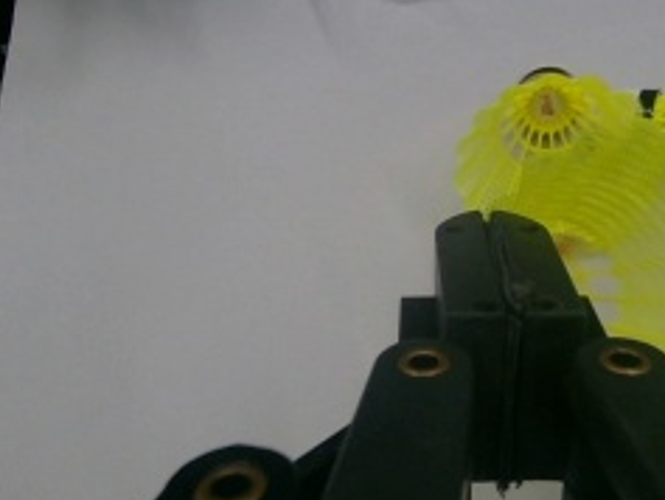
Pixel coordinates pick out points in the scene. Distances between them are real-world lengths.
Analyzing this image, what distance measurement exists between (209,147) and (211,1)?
0.372 feet

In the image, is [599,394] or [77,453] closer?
[599,394]

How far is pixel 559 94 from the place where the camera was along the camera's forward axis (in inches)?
7.41

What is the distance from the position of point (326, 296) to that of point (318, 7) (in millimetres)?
178

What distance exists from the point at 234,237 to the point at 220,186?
0.027 m

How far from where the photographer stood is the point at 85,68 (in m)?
0.304

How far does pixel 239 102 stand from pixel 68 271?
9.9 cm

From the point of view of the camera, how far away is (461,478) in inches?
2.13

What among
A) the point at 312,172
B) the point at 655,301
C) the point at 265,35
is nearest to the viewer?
the point at 655,301

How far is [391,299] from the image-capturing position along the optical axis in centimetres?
20.2

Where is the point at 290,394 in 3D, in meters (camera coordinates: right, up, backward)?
(-0.012, -0.043, -0.188)

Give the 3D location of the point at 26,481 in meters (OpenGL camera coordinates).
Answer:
(-0.083, -0.064, -0.187)

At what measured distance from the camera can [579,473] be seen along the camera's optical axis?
0.072 m

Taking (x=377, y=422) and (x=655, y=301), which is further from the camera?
(x=655, y=301)

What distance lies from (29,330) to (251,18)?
183mm

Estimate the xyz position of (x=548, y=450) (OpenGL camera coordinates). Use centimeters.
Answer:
(2.9, -2.7, -7.8)

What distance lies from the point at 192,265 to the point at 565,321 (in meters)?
0.168

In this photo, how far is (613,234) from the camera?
0.639 feet

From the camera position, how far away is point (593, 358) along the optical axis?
0.228 ft

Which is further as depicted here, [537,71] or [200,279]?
[537,71]

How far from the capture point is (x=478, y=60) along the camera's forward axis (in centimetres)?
27.2

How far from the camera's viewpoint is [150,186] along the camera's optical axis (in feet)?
0.826

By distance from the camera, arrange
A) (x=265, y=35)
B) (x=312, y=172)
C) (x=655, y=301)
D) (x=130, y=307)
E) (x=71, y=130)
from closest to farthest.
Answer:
1. (x=655, y=301)
2. (x=130, y=307)
3. (x=312, y=172)
4. (x=71, y=130)
5. (x=265, y=35)
